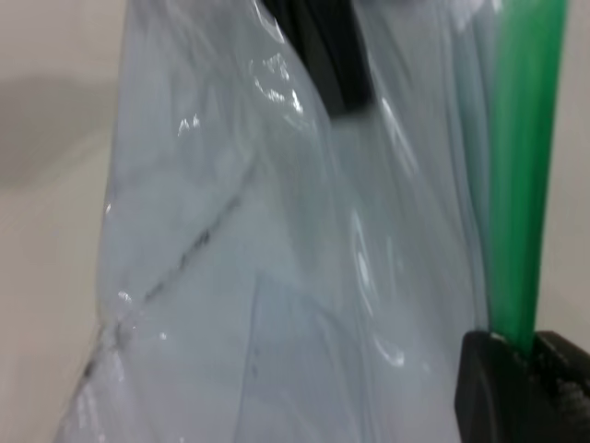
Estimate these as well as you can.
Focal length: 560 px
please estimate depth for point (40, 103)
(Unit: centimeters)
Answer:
Roughly 41.0 cm.
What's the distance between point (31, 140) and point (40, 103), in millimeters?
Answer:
approx 32 mm
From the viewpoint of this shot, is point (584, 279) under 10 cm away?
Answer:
nope
